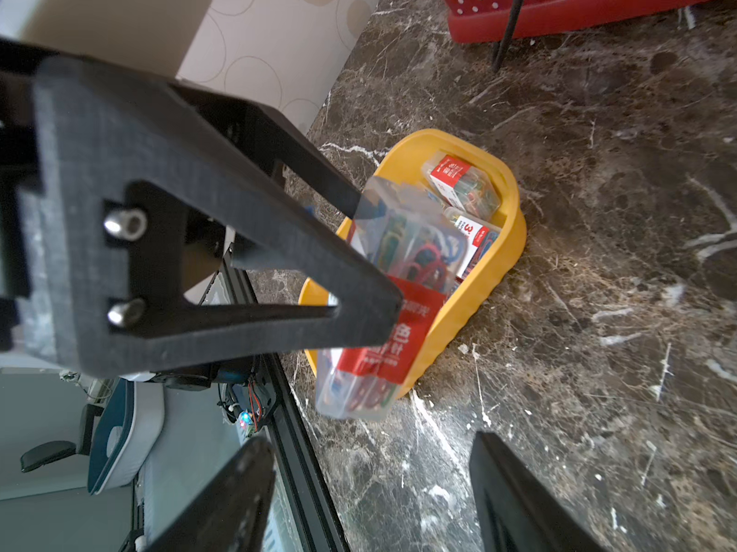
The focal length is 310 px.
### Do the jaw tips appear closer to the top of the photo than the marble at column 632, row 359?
No.

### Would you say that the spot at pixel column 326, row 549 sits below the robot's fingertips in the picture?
Yes.

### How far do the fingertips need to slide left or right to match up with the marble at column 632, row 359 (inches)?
Right 6.8 inches.

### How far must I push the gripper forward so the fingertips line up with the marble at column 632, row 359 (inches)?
~3.9 inches.

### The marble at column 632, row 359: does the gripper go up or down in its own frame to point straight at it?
Down.

